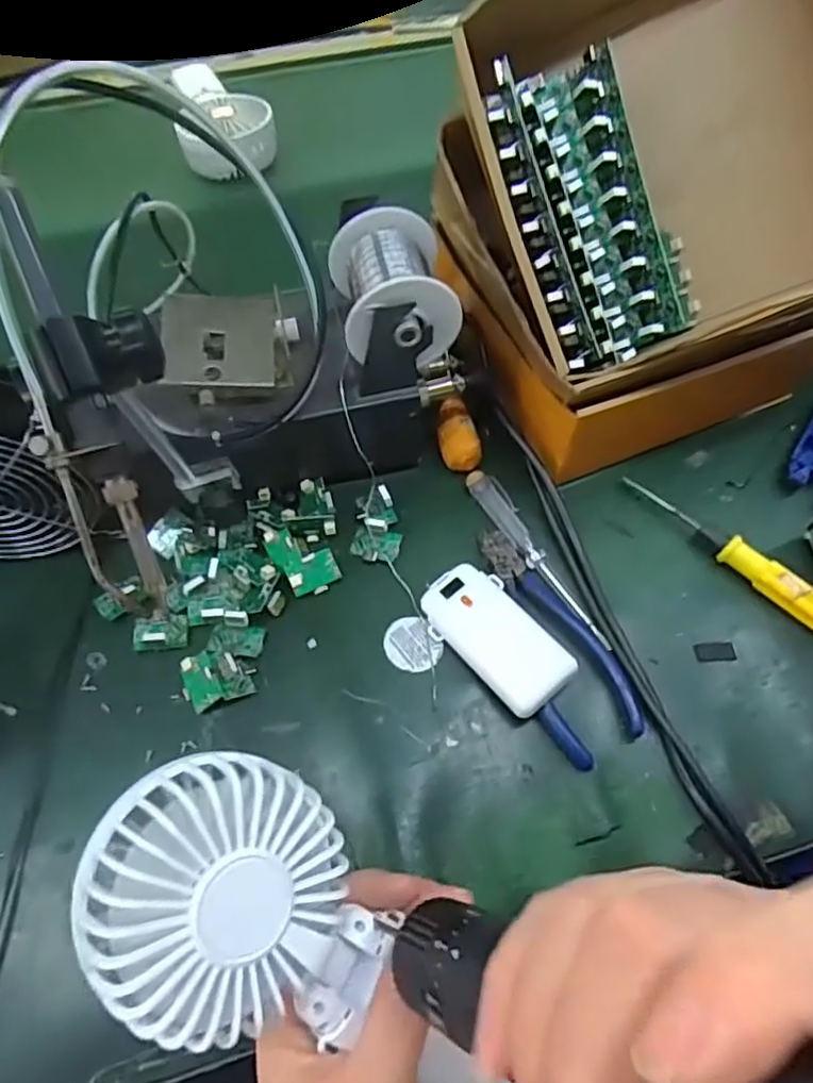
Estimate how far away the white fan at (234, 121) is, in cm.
64.0
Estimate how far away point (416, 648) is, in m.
0.397
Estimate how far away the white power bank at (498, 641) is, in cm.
38.9
